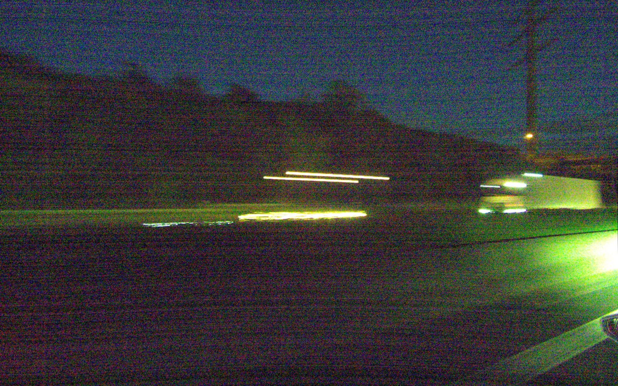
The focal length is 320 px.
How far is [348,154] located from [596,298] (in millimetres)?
33996

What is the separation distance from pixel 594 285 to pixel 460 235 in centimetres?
292

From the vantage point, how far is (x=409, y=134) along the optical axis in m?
64.3

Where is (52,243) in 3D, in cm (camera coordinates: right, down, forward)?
(-232, 41, 284)

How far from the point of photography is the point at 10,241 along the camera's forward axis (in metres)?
2.62

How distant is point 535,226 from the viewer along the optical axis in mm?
5784

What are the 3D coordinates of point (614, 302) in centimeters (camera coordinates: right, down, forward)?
(447, 151, 466)

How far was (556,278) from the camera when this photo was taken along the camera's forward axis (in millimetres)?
5516

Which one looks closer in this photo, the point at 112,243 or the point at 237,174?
the point at 112,243

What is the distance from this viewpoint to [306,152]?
30.7 metres

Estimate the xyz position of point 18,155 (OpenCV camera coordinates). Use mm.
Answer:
(-18243, -2389, 19735)

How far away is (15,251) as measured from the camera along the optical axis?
238 centimetres

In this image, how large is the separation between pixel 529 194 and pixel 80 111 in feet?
153

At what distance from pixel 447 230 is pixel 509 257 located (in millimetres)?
1401

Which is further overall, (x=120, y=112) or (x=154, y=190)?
(x=120, y=112)

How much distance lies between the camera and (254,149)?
2812 centimetres

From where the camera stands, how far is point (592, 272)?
6.20 metres

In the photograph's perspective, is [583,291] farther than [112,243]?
Yes

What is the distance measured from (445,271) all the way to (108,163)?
2493 cm

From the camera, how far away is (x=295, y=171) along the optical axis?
28604mm

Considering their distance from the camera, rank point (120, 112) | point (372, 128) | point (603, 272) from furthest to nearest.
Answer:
point (372, 128) > point (120, 112) > point (603, 272)

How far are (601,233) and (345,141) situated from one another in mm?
33286

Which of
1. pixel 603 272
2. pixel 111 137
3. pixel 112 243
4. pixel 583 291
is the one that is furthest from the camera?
pixel 111 137
